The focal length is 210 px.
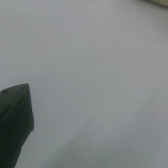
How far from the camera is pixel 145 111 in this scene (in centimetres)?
14.6

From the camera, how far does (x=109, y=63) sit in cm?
17.6

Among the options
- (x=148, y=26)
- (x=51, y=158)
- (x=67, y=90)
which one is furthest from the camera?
(x=148, y=26)

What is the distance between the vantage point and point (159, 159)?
0.412 ft

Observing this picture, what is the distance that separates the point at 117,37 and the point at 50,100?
0.088 m

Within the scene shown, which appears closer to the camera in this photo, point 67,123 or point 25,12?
point 67,123

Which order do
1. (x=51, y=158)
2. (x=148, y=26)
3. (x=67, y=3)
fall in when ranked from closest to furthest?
(x=51, y=158) < (x=148, y=26) < (x=67, y=3)

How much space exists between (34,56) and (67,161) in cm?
9.3

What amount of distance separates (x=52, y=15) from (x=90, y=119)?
12.5cm

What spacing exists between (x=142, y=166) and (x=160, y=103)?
0.048 metres

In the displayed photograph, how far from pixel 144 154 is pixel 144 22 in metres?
0.138

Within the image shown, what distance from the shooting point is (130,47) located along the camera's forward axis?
0.615ft

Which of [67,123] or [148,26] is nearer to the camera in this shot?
[67,123]

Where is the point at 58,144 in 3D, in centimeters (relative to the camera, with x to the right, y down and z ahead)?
(-1.5, 3.7, 13.4)

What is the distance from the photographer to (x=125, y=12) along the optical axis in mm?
222

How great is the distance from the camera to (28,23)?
0.685ft

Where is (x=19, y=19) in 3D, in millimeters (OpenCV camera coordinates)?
(-63, -64, 214)

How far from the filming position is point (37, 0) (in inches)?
9.23

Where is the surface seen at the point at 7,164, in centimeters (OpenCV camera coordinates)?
(-2.5, 2.7, 7.3)

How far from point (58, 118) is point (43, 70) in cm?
4.5

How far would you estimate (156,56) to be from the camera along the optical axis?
0.592 feet

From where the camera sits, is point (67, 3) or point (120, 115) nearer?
point (120, 115)

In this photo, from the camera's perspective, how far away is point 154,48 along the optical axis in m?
0.186
